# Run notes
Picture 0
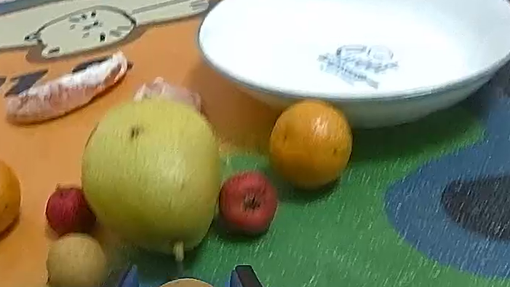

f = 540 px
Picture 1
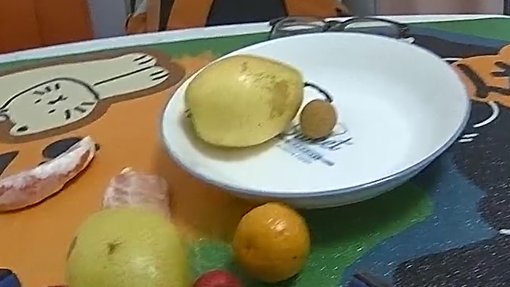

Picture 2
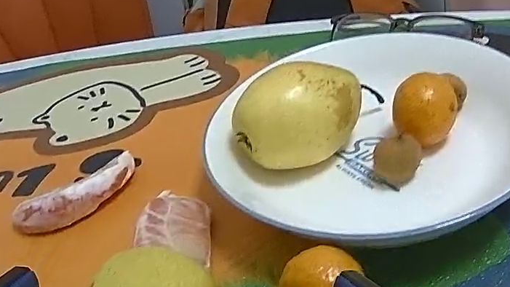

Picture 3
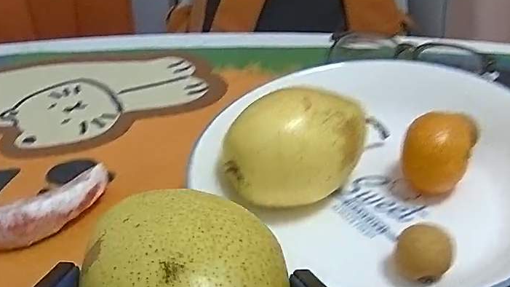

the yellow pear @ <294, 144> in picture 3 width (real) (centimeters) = 7.2
